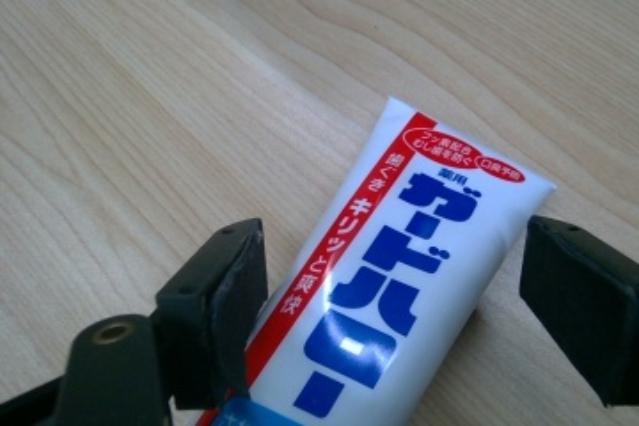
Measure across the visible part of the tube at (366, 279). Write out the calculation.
True size ≈ 4.4 cm
Opposite edges: (306, 243), (457, 334)
Size in pixels = sqrt((457 - 306)^2 + (334 - 243)^2) = 176 px
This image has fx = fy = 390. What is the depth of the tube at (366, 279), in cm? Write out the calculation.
Depth = focal length * true size / size in pixels = 390 * 4.4 / 176 = 9.8 cm
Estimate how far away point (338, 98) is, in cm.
14.3
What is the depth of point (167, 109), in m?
0.138
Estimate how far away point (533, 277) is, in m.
0.090
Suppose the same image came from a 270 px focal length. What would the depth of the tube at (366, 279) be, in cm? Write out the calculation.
Depth = focal length * true size / size in pixels = 270 * 4.4 / 176 = 6.8 cm
